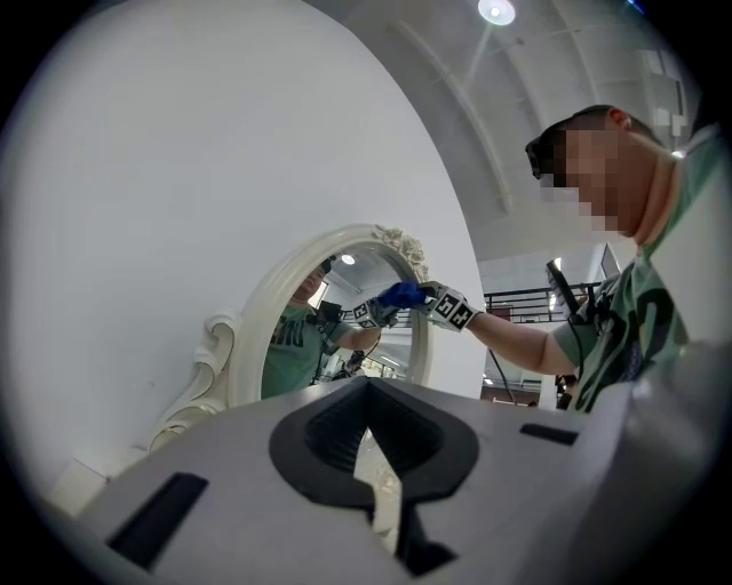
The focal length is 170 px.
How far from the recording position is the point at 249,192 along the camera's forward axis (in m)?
0.257

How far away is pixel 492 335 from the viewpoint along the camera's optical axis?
361 millimetres

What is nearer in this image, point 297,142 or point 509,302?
point 297,142

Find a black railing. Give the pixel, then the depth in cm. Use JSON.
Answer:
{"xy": [515, 301], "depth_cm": 353.2}

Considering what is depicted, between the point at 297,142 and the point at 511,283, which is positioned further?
the point at 511,283

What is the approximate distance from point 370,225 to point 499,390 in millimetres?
8567

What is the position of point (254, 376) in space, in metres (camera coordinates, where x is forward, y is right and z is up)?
(0.210, -0.161, -0.122)

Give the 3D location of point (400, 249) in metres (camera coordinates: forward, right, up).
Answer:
(0.481, 0.099, 0.123)

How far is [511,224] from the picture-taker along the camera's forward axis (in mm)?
3782

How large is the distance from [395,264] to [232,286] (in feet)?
1.397

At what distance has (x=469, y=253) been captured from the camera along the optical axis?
129.0 centimetres

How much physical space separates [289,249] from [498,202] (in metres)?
5.471

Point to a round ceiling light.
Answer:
(495, 10)

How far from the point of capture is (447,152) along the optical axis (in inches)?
131.75

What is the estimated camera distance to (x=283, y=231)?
0.985 ft

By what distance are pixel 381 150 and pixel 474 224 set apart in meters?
4.963

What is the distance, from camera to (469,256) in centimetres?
128.0

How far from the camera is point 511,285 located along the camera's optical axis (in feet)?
14.948

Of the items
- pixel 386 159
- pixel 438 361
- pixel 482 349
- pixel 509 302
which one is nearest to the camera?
pixel 386 159
